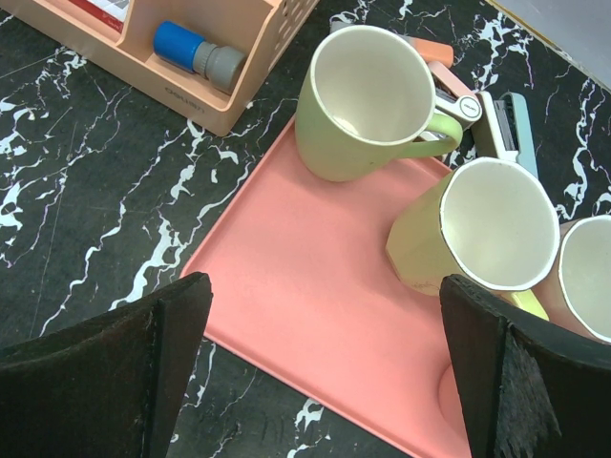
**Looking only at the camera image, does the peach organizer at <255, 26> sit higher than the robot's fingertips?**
yes

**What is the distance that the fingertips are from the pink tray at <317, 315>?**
around 6.7 inches

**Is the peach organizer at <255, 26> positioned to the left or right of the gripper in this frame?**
left

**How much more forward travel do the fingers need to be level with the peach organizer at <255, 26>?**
around 8.3 inches

